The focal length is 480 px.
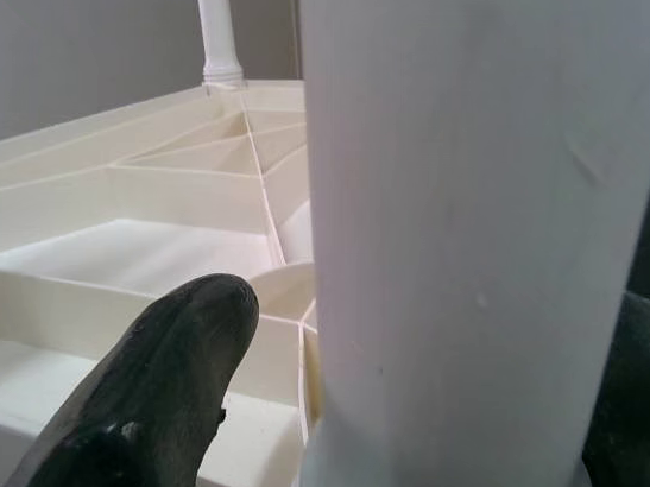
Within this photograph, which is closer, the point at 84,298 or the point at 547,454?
the point at 547,454

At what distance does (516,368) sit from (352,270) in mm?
22

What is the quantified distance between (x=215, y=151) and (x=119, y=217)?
0.242 feet

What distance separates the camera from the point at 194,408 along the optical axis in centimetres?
7.2

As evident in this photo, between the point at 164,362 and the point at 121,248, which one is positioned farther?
the point at 121,248

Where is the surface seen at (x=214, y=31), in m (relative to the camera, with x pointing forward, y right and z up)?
(0.546, -0.125, 0.241)

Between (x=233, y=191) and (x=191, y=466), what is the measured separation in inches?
7.57

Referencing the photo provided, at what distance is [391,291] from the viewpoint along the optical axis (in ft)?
0.18

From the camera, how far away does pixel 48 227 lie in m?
0.26

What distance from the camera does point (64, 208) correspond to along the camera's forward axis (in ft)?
0.88

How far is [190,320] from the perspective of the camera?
0.08 meters

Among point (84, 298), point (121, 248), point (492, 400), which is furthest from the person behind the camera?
point (121, 248)

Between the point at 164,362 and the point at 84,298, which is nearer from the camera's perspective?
the point at 164,362

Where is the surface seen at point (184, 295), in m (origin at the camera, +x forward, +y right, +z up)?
(0.082, -0.024, -0.009)

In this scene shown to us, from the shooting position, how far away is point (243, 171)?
1.001 ft

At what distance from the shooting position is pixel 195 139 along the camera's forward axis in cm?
36.2

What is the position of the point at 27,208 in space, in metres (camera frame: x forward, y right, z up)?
(0.262, -0.159, 0.019)

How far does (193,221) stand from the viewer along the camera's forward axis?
0.858ft

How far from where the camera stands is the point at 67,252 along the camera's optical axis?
24.7 centimetres

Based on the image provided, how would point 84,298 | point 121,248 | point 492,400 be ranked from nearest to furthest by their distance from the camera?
point 492,400
point 84,298
point 121,248

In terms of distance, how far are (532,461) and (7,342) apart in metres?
0.19
